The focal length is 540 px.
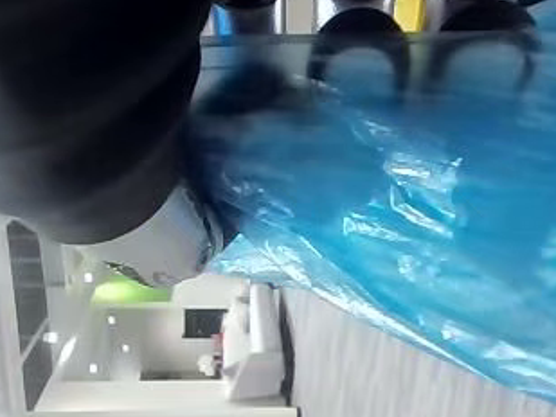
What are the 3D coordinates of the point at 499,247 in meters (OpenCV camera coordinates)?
(0.035, 0.006, 0.087)

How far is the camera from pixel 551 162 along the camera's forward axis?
8.5 cm

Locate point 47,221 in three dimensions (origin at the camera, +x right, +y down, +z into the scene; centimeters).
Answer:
(-3.2, 0.2, 7.4)

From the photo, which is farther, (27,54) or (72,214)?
(72,214)

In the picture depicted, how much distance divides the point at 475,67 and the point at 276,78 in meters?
0.035

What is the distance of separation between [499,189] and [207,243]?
53mm

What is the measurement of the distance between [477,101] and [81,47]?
0.214ft

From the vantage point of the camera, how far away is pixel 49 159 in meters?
0.062

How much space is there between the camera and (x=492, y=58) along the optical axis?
0.093 metres

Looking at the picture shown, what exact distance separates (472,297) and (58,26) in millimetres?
72

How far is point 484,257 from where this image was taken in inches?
3.46

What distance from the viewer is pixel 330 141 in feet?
0.323

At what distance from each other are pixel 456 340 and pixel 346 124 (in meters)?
0.042

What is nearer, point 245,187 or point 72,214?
point 72,214

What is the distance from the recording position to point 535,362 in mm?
90

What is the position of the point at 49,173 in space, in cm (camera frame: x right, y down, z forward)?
(-2.7, -0.4, 6.4)

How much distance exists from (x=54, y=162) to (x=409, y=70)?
0.062 metres

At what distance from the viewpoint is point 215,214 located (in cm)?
10.5

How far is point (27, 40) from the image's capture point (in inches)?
1.93

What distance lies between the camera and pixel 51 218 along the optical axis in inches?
2.88

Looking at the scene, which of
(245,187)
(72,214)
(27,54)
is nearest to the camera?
(27,54)

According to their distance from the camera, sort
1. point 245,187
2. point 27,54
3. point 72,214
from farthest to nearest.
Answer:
point 245,187 > point 72,214 > point 27,54
